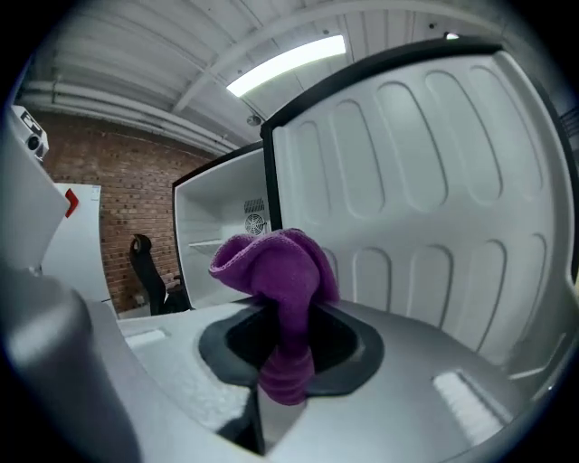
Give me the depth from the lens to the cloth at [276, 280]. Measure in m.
The distance between the lens and the cloth at [276, 280] is 0.092 m.
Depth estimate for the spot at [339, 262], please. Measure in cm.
The distance from the camera to the spot at [339, 262] is 15.0 cm.
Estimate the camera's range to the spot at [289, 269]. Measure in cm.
Looking through the camera, the spot at [289, 269] is about 9.3 cm away.
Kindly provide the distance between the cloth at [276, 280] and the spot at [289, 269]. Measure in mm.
The real-world distance between the cloth at [276, 280] and the spot at [289, 269] is approximately 12 mm.
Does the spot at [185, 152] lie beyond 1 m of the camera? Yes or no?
Yes
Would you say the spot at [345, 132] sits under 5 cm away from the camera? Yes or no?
No
